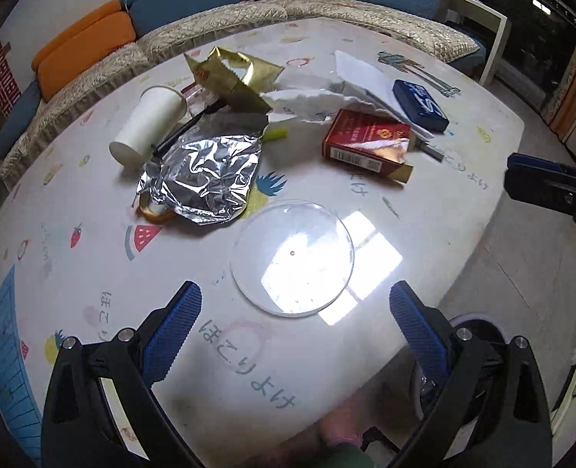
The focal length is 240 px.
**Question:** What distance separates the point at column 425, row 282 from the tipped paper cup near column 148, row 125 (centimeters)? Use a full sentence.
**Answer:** The distance of the point at column 425, row 282 from the tipped paper cup near column 148, row 125 is about 30.1 centimeters.

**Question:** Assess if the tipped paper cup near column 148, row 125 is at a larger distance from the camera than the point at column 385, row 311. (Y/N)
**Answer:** Y.

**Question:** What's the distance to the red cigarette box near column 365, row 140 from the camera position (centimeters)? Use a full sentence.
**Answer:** From the lens, the red cigarette box near column 365, row 140 is about 18.9 centimeters away.

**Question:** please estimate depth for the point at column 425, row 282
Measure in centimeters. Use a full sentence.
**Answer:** The range from the camera to the point at column 425, row 282 is 16.1 centimeters.

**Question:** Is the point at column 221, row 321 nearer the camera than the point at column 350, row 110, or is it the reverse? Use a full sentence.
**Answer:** Of the point at column 221, row 321 and the point at column 350, row 110, nearest the camera position is the point at column 221, row 321.

